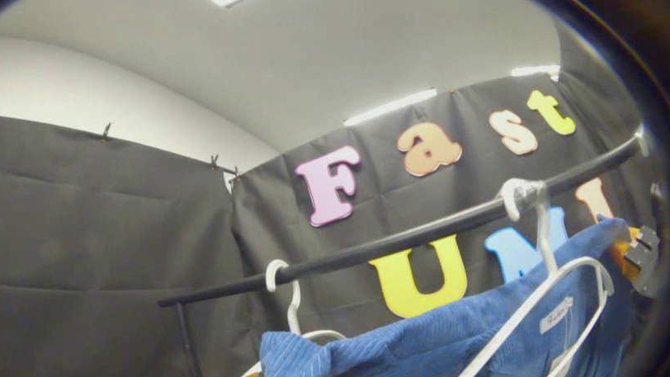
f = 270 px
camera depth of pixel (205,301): 0.798 meters
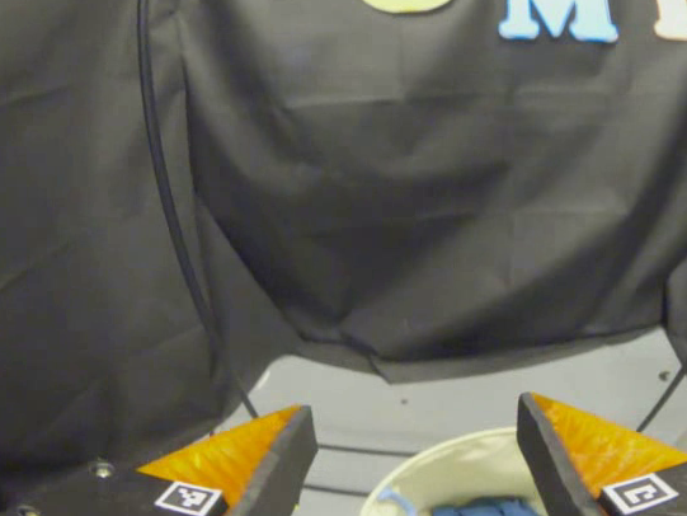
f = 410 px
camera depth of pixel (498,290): 1.117 meters
